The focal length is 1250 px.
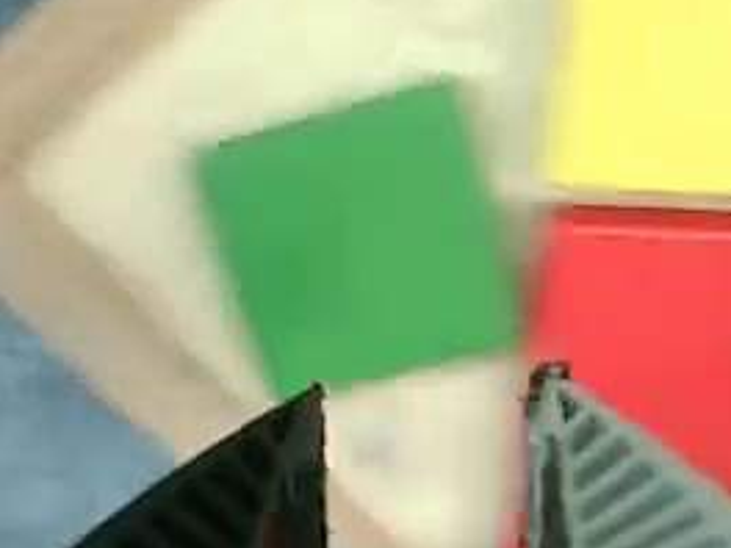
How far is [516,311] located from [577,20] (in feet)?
0.13

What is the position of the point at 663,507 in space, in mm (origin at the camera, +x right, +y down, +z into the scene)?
(25, 20, 105)

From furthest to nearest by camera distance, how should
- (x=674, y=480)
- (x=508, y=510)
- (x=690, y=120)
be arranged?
(x=508, y=510)
(x=690, y=120)
(x=674, y=480)

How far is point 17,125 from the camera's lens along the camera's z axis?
157 mm

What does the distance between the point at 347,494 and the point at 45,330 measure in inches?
1.88

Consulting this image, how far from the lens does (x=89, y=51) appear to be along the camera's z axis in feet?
0.50

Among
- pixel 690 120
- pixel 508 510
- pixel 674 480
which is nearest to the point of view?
pixel 674 480

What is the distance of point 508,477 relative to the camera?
176 millimetres

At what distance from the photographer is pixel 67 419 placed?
18.0 cm

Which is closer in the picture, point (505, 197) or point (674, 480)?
point (674, 480)

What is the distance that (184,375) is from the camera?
169 mm

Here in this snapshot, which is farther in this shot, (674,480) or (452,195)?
(452,195)

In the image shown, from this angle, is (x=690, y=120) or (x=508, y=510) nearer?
(x=690, y=120)

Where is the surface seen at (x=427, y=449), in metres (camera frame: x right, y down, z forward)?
(0.009, 0.025, 0.175)

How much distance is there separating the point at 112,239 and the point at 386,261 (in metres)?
0.04

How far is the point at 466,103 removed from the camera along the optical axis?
0.15m

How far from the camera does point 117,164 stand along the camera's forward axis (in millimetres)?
163

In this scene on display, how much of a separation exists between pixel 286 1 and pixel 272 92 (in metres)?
0.01

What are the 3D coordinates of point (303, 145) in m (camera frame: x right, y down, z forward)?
(-0.008, -0.016, 0.154)

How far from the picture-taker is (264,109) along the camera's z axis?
0.521 feet

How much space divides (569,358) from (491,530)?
1.27 inches

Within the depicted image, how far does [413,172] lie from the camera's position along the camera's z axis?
0.15 meters

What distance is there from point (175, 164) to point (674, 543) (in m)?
0.09
